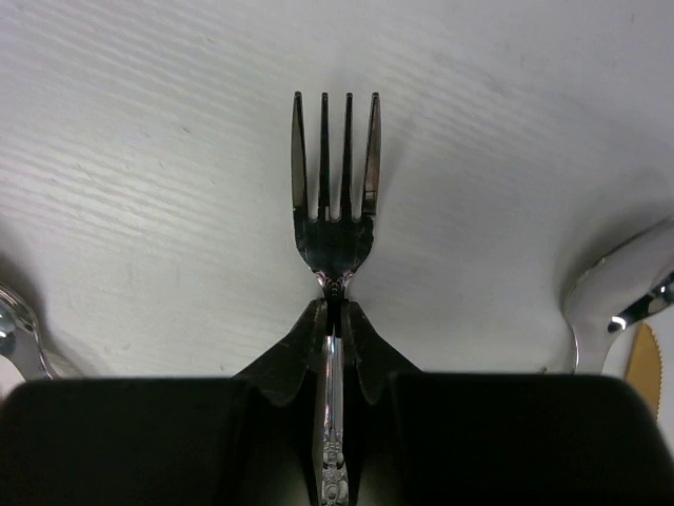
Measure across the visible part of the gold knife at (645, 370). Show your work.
Physical span ≈ 1.5 cm
Endpoints: (627, 369), (662, 371)
Apparent span = √((662 - 627)² + (371 - 369)²) = 35 px
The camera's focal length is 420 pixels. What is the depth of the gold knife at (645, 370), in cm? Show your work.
Depth = focal length × physical span / apparent span = 420 × 1.5 / 35 = 18.0 cm
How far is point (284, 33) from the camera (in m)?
0.110
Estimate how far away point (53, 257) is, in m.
0.137
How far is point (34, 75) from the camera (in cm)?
11.2
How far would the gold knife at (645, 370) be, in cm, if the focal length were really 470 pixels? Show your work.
Depth = focal length × physical span / apparent span = 470 × 1.5 / 35 = 20.1 cm
